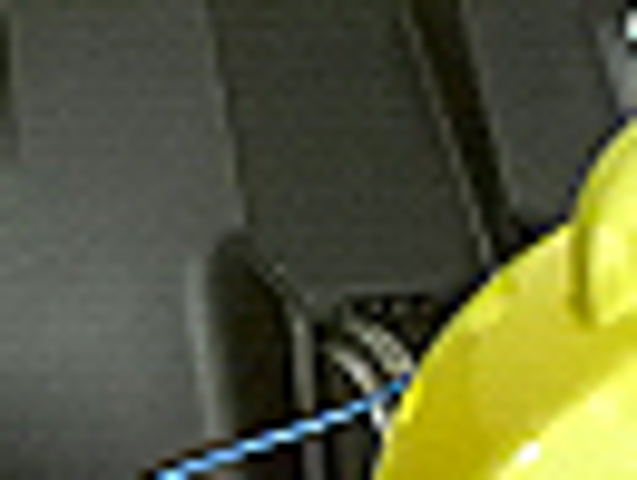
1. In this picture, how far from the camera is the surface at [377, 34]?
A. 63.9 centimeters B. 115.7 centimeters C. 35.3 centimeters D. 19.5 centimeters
A
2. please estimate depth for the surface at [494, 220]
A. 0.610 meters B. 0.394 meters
A
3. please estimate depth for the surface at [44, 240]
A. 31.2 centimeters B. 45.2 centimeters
B
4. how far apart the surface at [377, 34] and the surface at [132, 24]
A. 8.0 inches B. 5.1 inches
A
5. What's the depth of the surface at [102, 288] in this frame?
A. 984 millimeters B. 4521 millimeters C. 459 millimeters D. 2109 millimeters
C
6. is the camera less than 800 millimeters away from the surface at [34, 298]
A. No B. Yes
B
